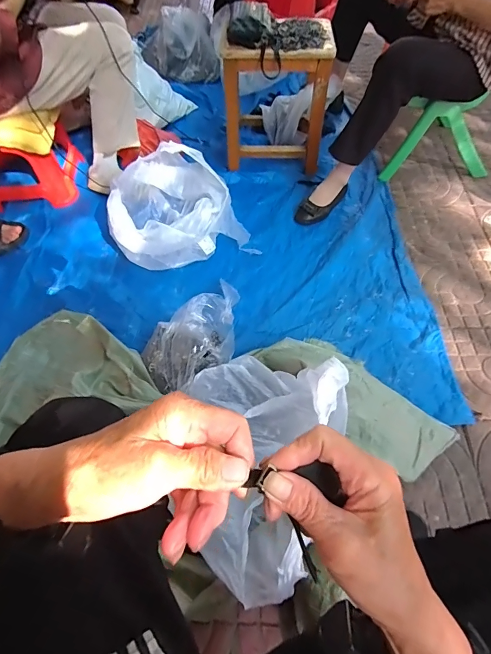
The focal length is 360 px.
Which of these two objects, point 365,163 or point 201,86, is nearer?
point 365,163

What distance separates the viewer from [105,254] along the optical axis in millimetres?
1114

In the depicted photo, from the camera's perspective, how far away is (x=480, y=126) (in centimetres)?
139.7

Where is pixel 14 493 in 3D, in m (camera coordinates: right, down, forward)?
(-0.121, 0.088, 0.189)

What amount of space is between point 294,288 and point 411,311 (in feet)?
1.053

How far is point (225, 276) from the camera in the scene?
3.544ft

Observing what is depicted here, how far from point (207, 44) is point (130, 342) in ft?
4.377

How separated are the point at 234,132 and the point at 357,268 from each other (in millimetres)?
608

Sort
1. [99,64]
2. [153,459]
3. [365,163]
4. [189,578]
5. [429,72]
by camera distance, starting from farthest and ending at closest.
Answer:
[365,163] → [99,64] → [429,72] → [189,578] → [153,459]

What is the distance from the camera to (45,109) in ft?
3.440

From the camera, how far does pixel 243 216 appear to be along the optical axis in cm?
118.7

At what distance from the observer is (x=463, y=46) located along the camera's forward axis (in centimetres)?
95.0

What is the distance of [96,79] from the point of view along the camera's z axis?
106.0 centimetres

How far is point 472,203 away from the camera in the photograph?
1.192 m

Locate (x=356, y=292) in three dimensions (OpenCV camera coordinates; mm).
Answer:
(312, -97, 1019)

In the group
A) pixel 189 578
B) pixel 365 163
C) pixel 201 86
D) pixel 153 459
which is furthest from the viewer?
pixel 201 86

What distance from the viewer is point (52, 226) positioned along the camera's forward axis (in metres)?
1.152

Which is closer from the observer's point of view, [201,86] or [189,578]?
[189,578]

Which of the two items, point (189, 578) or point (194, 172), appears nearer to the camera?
point (189, 578)

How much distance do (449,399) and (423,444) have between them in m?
0.150

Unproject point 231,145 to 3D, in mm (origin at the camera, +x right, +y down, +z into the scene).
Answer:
(-46, -609, 1205)

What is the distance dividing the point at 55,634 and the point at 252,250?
3.217ft

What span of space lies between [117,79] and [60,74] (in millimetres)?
154
